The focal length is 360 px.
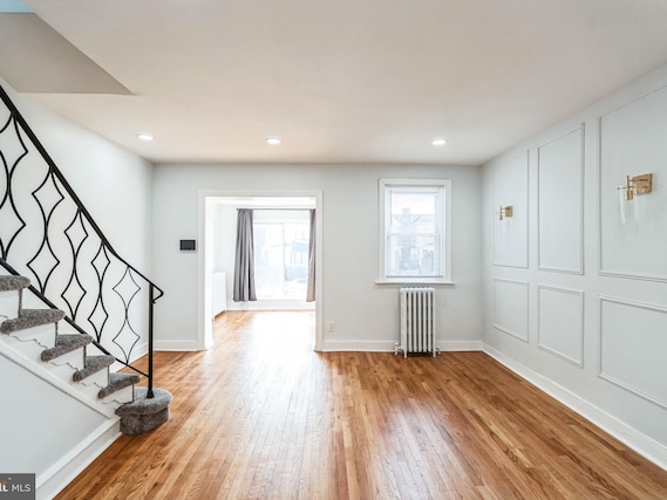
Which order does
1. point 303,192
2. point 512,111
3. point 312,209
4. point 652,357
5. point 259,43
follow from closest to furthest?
point 259,43 → point 652,357 → point 512,111 → point 303,192 → point 312,209

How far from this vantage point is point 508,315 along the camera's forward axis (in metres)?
4.11

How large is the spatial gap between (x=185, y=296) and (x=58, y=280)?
5.74 feet

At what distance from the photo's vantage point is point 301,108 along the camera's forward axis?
2.82 metres

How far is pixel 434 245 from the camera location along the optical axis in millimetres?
4884

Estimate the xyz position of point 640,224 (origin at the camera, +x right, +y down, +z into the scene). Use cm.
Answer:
(203, -17, 239)

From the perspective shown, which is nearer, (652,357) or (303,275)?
(652,357)

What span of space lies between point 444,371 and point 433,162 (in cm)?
255

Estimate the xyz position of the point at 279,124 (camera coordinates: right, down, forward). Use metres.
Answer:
(-0.48, -1.12, 3.18)

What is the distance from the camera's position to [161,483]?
201 centimetres

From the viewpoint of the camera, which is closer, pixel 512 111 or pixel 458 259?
pixel 512 111

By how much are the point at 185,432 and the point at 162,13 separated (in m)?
2.60

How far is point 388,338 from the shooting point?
467 cm

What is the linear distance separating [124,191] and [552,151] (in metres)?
4.39

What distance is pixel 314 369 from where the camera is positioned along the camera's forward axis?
12.9ft

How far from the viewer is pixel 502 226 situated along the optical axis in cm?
421

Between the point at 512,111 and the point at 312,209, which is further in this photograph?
the point at 312,209

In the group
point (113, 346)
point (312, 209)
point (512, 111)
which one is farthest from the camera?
point (312, 209)

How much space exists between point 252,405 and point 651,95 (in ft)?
12.0

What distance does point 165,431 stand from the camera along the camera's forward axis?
2.58m

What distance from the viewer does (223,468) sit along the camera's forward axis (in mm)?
2149

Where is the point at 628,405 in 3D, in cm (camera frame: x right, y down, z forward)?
(203, 107, 249)

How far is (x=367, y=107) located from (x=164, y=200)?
3106mm
